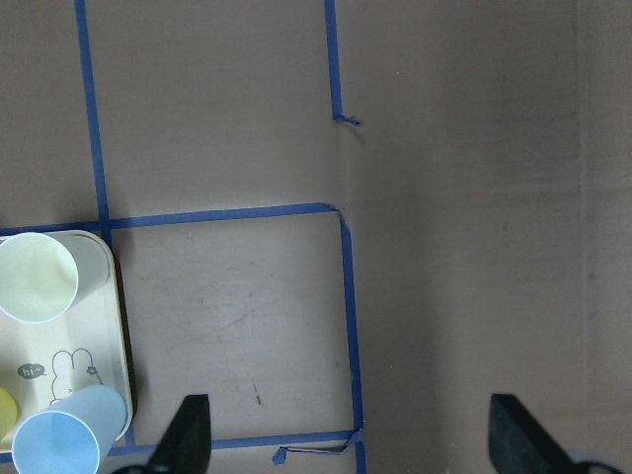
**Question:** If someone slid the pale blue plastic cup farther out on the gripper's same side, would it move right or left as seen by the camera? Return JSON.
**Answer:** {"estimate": "left"}

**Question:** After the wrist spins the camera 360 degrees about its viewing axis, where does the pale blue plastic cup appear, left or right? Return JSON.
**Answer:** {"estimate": "left"}

